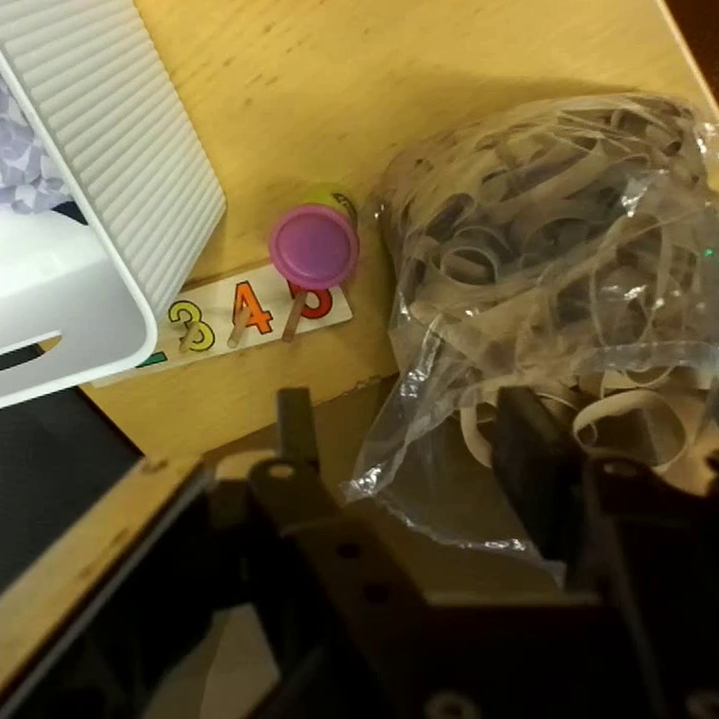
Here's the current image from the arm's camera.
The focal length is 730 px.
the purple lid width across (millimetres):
50
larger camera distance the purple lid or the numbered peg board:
numbered peg board
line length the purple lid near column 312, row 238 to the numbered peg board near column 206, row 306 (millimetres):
120
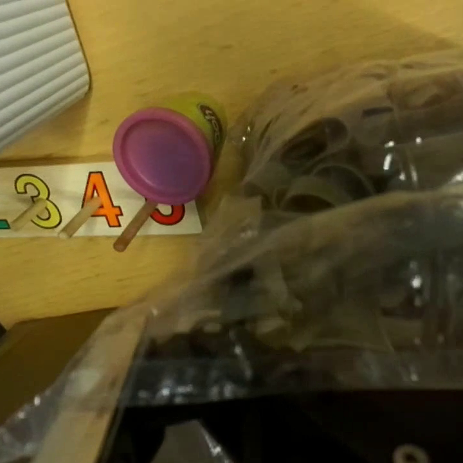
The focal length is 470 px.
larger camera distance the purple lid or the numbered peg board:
numbered peg board
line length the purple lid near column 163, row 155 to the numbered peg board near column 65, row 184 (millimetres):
112
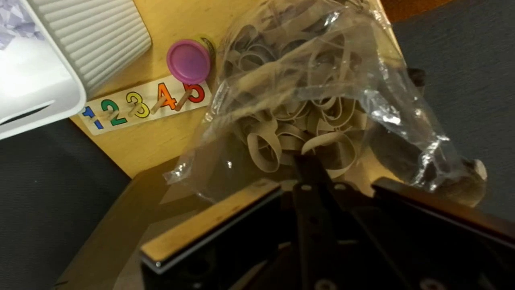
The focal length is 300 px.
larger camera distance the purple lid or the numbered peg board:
numbered peg board
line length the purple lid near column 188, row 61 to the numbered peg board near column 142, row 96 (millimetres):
121
